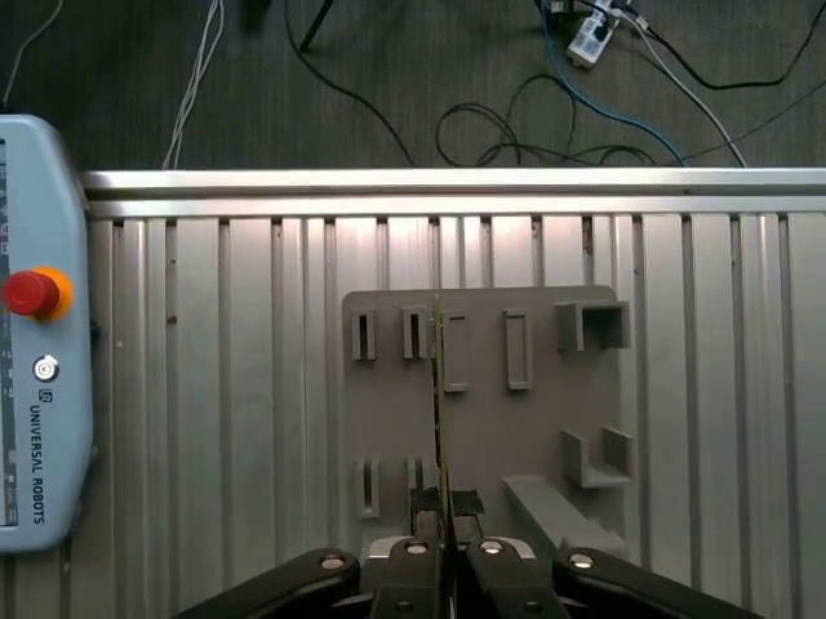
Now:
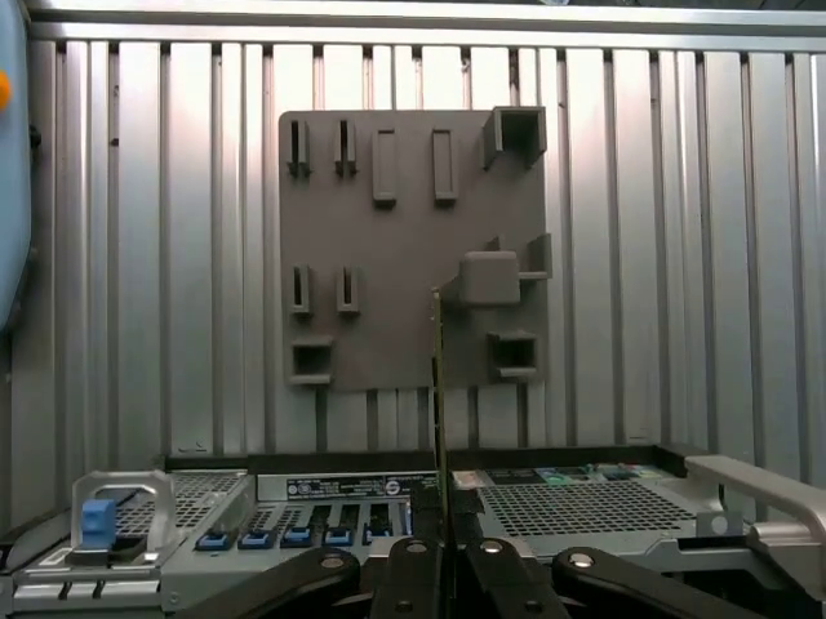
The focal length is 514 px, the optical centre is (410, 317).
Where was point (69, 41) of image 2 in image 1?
[126, 220]
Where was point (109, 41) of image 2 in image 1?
[166, 219]
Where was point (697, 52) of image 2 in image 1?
[780, 214]
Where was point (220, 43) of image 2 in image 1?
[280, 217]
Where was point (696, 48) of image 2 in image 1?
[778, 210]
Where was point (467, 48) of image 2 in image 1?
[539, 216]
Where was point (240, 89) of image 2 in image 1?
[302, 264]
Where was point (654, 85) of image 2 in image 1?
[735, 248]
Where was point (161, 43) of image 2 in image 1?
[220, 218]
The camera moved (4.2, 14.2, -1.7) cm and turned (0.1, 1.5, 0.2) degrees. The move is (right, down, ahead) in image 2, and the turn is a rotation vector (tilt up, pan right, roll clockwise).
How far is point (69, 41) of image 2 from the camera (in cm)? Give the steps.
In image 1: (126, 220)
Lens distortion: small
Without the rotation = (126, 220) rotated by (-0.1, -1.5, -0.2) degrees = (108, 221)
Parallax in y = 221 - 41 = 180 px
Pixels from centre = 221 - 317 = -96 px
Depth = (focal length * move down - pixels from centre * move ahead) / parallax = (514 * 14.2 - (-96) * (-1.7)) / 180 = (7298.8 - 163.2) / 180 = 7135.6 / 180 = 39.6 cm
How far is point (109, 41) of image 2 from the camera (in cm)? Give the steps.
In image 1: (166, 219)
Lens distortion: small
Without the rotation = (166, 219) rotated by (-0.1, -1.5, -0.2) degrees = (149, 220)
Parallax in y = 220 - 41 = 179 px
Pixels from centre = 220 - 317 = -97 px
Depth = (focal length * move down - pixels from centre * move ahead) / parallax = (514 * 14.2 - (-97) * (-1.7)) / 179 = (7298.8 - 164.9) / 179 = 7133.9 / 179 = 39.9 cm
